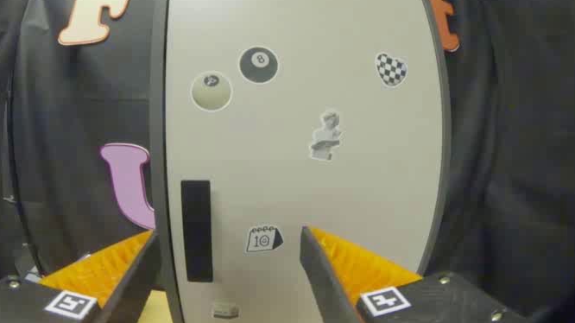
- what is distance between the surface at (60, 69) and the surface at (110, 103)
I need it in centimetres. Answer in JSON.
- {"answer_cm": 21.3}
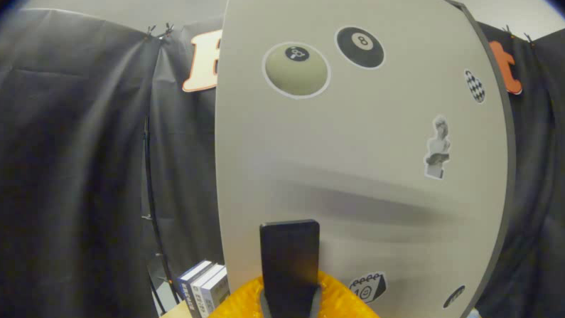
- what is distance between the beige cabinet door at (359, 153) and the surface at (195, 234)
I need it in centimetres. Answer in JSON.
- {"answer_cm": 80.5}
